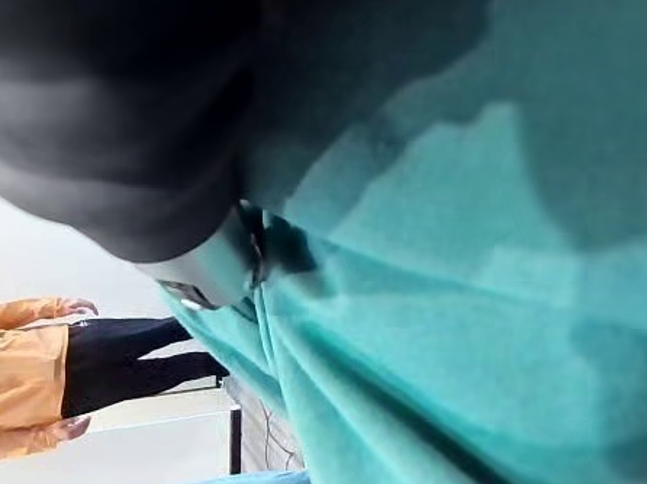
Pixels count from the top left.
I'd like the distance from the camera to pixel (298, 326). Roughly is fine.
10 cm
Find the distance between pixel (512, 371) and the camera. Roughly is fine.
7 cm
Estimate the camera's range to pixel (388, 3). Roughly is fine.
8 cm
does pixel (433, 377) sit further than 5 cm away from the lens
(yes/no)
Yes
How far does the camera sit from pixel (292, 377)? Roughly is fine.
10 cm
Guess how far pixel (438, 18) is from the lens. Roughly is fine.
7 cm
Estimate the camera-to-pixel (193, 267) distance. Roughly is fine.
9 cm
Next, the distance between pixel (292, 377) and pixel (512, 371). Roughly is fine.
5 cm
